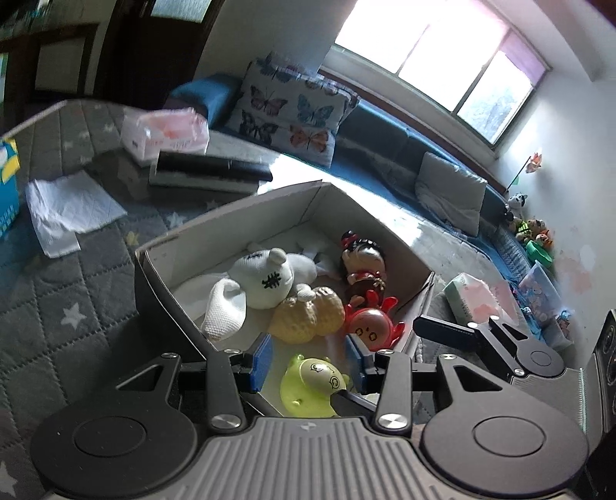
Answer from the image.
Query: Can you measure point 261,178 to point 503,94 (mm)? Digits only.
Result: 3259
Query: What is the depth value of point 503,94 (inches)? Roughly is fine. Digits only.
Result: 83
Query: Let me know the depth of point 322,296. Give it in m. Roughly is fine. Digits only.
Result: 0.26
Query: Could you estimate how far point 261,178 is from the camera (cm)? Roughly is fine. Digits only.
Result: 38
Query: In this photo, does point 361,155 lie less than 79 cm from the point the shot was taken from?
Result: no
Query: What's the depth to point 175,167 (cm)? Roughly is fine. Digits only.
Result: 32
